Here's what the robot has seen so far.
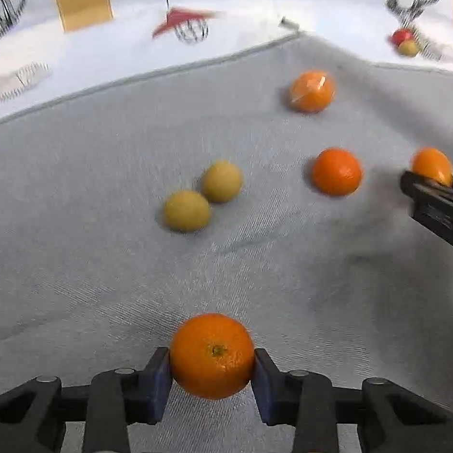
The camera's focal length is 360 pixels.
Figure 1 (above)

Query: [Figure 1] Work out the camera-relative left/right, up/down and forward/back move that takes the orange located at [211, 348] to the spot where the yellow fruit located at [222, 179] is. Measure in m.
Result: Right: 0.006 m, up: 0.086 m and forward: 0.094 m
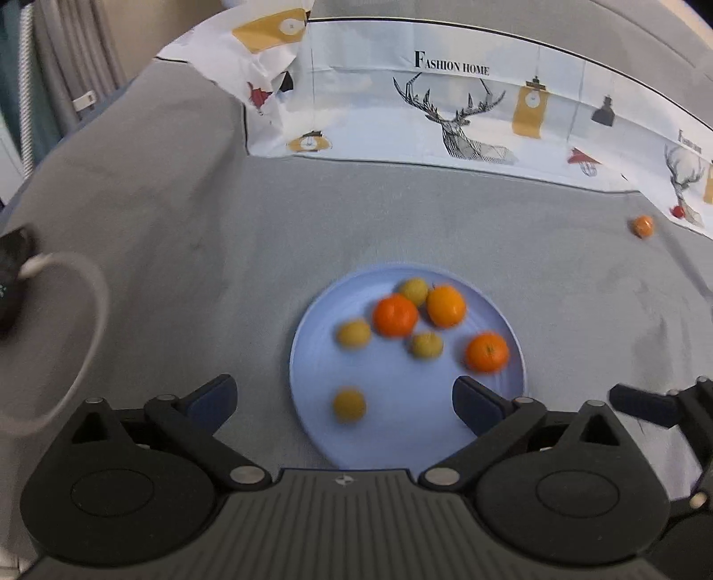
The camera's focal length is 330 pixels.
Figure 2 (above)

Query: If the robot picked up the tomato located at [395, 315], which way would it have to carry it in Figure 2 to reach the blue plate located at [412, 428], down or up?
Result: Down
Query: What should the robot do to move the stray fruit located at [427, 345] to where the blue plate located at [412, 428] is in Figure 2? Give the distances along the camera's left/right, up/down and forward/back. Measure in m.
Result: Left: 0.014 m, down: 0.063 m and back: 0.022 m
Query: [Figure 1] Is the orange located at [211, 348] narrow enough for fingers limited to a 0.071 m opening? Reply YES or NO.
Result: YES
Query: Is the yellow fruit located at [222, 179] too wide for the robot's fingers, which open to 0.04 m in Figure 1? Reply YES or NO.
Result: NO
